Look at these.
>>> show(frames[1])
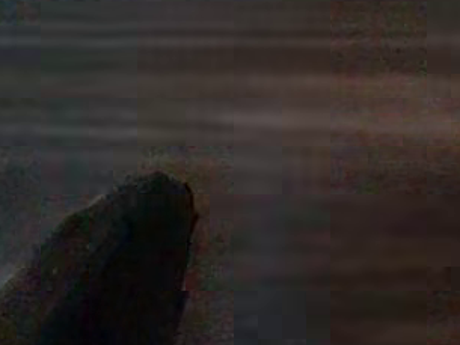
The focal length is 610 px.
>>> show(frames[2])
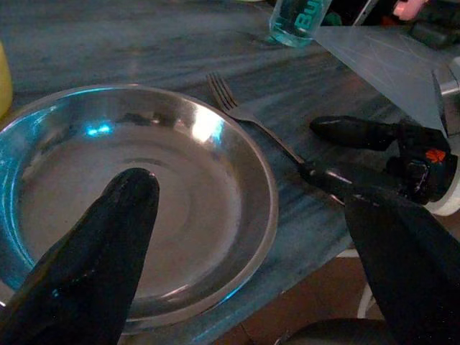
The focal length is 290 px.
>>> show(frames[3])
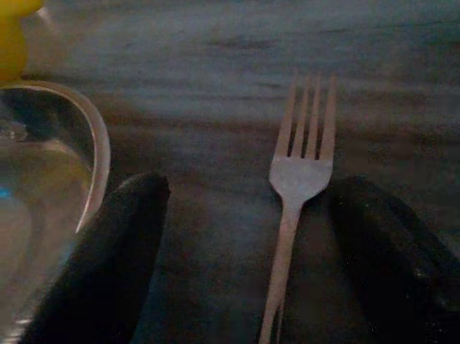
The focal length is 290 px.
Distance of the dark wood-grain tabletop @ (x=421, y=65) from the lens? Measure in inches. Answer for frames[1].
5.6 in
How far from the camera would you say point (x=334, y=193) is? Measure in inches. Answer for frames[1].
4.8 in
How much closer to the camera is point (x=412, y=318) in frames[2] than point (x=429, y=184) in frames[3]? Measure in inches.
1.4 in
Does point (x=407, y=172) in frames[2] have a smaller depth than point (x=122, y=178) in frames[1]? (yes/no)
No
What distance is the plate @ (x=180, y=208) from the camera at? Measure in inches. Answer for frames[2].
7.5 in
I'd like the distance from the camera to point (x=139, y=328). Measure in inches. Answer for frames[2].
4.7 in
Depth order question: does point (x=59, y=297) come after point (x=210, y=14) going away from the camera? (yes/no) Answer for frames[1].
No
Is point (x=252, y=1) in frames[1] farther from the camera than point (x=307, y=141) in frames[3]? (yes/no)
Yes
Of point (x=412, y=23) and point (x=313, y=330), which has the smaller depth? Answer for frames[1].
Point (x=313, y=330)
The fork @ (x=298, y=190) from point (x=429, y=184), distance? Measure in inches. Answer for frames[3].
1.8 in
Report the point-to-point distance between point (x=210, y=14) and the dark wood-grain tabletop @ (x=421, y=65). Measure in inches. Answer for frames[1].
2.1 in
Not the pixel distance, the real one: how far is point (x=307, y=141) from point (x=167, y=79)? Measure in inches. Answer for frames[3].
3.5 in
